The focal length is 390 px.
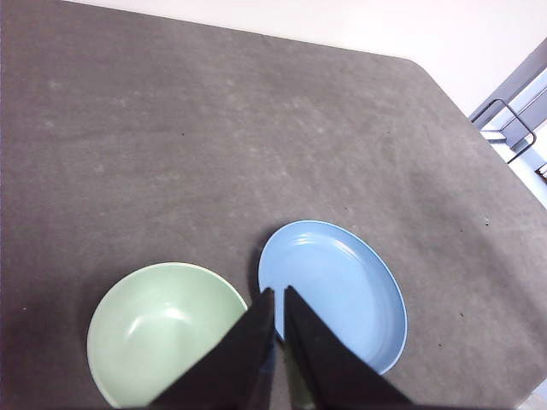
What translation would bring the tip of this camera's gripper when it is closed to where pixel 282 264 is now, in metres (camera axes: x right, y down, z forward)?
(0.002, 0.042, 0.349)

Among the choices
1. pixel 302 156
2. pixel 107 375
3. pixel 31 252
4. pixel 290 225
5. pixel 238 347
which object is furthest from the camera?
pixel 302 156

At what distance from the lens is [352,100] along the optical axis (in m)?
0.83

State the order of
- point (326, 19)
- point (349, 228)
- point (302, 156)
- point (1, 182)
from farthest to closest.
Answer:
point (326, 19) → point (302, 156) → point (349, 228) → point (1, 182)

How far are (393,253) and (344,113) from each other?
0.33m

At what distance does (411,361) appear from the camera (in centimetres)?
47.9

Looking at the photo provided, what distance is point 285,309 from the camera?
11.1 centimetres

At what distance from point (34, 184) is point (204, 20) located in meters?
0.49

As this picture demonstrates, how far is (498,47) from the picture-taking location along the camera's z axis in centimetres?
127.2

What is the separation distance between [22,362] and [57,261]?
9.4 cm

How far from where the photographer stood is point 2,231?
0.37 metres

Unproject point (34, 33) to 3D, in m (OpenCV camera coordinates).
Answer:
(-0.342, -0.240, 0.541)

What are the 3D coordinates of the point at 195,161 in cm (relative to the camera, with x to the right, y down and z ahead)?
(-11.5, -6.0, 52.6)

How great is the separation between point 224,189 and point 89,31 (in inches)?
13.20

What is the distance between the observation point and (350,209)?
607 millimetres

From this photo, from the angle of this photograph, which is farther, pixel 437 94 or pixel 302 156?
pixel 437 94

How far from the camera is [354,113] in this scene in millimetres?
801

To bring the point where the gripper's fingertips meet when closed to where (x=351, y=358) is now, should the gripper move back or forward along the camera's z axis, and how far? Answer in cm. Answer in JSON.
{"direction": "back", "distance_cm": 4.3}

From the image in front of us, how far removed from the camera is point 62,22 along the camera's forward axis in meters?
0.58

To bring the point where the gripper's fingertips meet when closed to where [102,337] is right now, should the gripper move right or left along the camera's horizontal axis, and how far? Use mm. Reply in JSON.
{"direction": "left", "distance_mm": 143}

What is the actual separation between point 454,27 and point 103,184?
1073mm

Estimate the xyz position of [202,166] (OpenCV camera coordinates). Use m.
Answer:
(-0.104, -0.052, 0.526)

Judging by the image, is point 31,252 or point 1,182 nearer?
point 31,252

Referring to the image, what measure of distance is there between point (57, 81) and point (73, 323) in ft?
1.07

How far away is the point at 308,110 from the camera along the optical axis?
2.397 feet

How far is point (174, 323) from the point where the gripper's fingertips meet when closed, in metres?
0.29

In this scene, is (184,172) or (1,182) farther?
(184,172)
